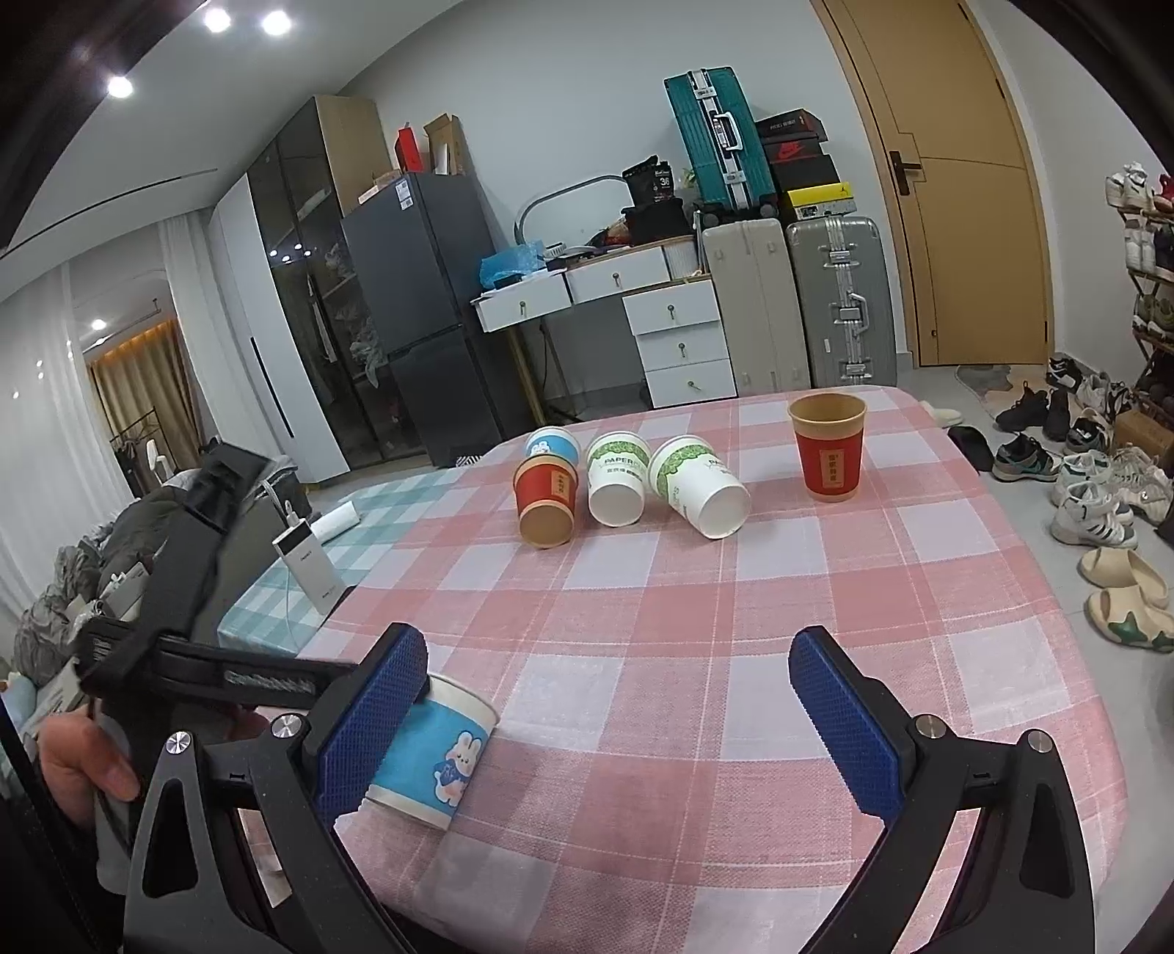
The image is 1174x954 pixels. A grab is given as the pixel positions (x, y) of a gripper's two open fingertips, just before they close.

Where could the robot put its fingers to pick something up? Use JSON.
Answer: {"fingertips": [[662, 513], [741, 471]]}

